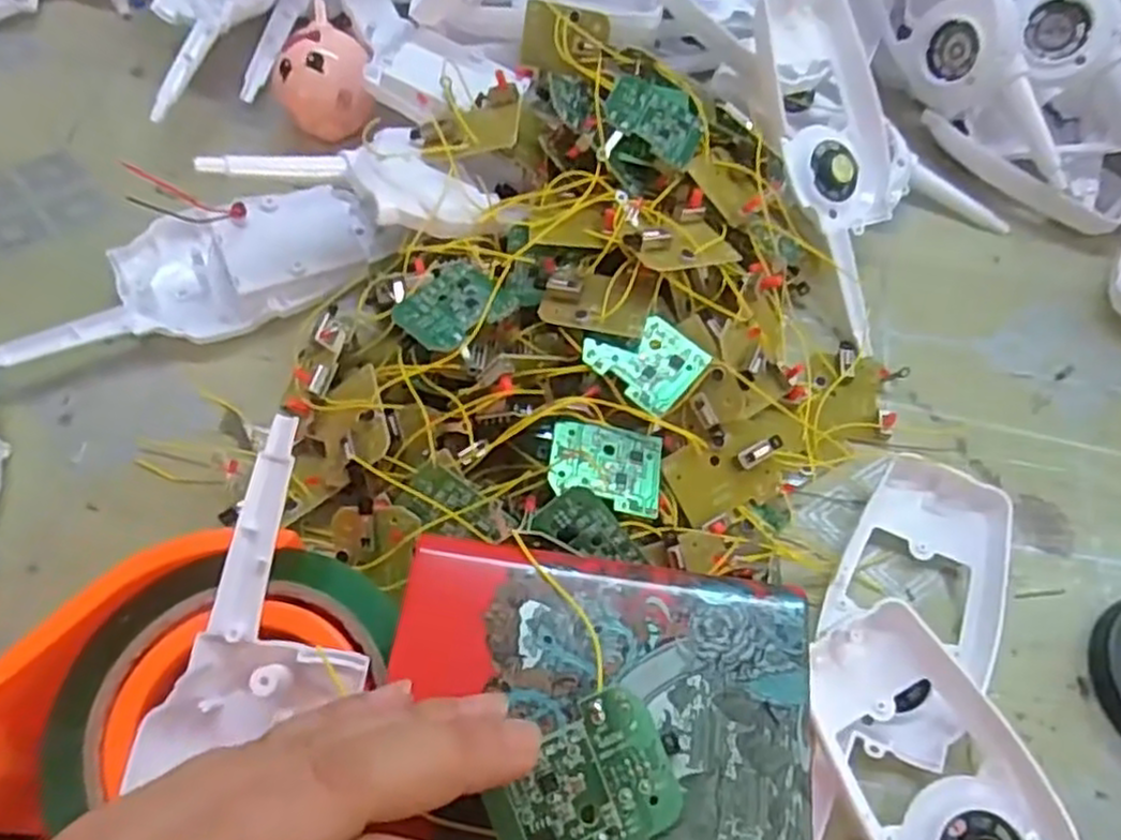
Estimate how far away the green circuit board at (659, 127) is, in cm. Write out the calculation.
Edge pixels: (614, 85), (698, 144)
Actual size ≈ 4.3 cm
Apparent size = √((698 - 614)² + (144 - 85)²) = 103 px
Focal length ≈ 780 px
Depth = focal length × actual size / apparent size = 780 × 4.3 / 103 = 32.6 cm
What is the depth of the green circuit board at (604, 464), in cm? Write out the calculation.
Edge pixels: (549, 455), (660, 480)
Actual size ≈ 4.2 cm
Apparent size = √((660 - 549)² + (480 - 455)²) = 114 px
Depth = focal length × actual size / apparent size = 780 × 4.2 / 114 = 28.7 cm
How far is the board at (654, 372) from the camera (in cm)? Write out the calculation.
Edge pixels: (584, 338), (670, 408)
Actual size ≈ 4.3 cm
Apparent size = √((670 - 584)² + (408 - 338)²) = 111 px
Depth = focal length × actual size / apparent size = 780 × 4.3 / 111 = 30.2 cm
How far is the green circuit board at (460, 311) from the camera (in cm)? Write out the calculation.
Edge pixels: (416, 342), (490, 277)
Actual size ≈ 3.9 cm
Apparent size = √((490 - 416)² + (342 - 277)²) = 98 px
Depth = focal length × actual size / apparent size = 780 × 3.9 / 98 = 31.0 cm
